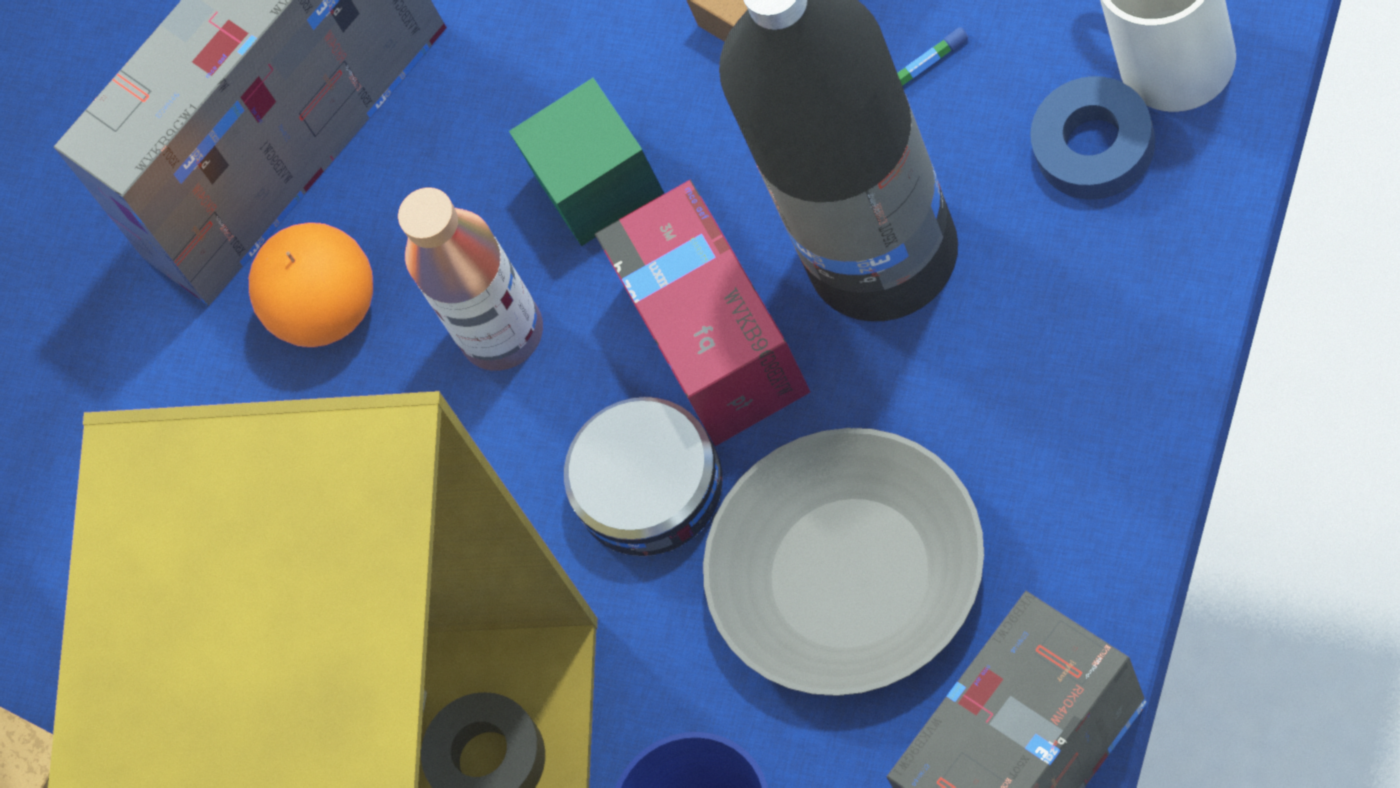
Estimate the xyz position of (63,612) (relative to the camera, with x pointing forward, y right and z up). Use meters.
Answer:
(2.345, -0.366, -0.125)

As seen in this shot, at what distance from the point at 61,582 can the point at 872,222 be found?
20.75 inches

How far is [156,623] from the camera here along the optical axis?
196.8cm

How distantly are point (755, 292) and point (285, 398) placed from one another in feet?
0.991

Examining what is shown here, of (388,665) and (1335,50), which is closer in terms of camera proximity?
(388,665)

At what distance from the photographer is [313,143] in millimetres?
2396

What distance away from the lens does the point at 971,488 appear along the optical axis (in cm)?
225.2

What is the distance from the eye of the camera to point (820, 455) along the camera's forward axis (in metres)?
2.259

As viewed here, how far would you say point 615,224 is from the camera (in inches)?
89.94

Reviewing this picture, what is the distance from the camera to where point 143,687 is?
1956 mm

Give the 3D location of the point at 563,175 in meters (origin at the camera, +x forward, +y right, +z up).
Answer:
(2.320, -0.078, 0.124)

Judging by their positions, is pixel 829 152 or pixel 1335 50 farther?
pixel 1335 50

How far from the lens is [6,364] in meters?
2.419

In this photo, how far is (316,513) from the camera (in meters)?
1.972

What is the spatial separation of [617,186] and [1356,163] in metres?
1.102

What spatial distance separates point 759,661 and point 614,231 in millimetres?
258
